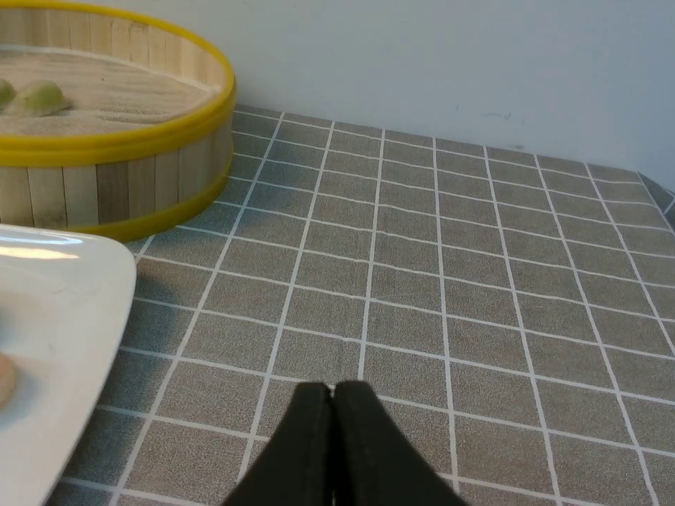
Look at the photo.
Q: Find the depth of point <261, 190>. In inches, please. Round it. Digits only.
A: 19
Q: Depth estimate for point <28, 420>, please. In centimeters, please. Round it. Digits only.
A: 27
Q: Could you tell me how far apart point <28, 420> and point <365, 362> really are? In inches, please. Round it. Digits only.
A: 6
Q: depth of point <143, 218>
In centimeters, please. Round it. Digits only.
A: 41
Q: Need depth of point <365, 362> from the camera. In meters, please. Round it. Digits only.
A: 0.33
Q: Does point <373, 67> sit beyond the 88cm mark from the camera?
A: nope
